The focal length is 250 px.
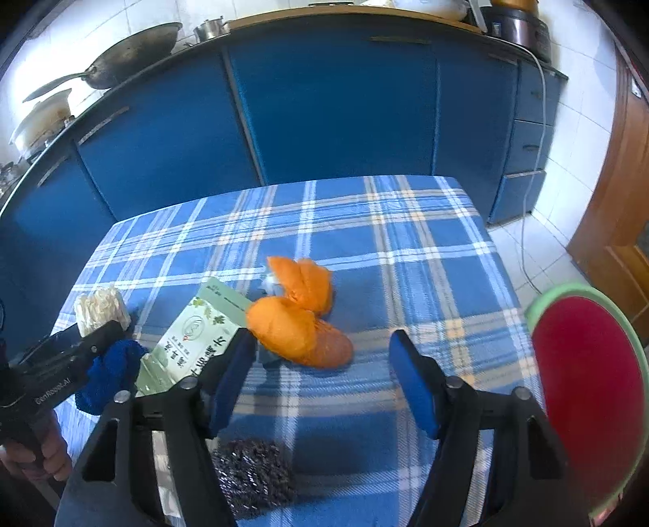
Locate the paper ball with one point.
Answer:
(99, 310)

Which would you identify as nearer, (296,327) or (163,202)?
(296,327)

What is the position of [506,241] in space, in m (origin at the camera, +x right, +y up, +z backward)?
(0.805, 0.116, -0.868)

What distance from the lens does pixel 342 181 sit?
0.273m

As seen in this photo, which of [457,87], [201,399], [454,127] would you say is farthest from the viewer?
[454,127]

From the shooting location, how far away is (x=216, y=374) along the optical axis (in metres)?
0.078

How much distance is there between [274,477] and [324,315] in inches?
4.20

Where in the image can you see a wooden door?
(616,182)

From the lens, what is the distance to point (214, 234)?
0.247 metres

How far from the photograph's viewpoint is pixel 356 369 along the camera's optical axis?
0.445ft

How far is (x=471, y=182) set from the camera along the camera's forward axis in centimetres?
70.5

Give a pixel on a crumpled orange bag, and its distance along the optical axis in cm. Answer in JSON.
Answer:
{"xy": [302, 316], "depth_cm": 12.3}

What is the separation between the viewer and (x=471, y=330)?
0.136 metres

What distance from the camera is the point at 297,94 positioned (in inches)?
15.81

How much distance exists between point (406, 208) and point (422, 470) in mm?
212

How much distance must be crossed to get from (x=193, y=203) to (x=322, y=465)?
1.105 ft

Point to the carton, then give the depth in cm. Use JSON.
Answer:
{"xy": [194, 336], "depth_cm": 13.7}

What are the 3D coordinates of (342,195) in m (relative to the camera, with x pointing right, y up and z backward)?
(0.021, 0.077, -0.254)

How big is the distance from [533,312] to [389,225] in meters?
0.151

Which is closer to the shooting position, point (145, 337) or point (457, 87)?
point (145, 337)

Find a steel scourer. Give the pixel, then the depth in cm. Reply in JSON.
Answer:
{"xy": [254, 476], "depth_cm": 7.4}

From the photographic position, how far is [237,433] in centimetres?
11.8
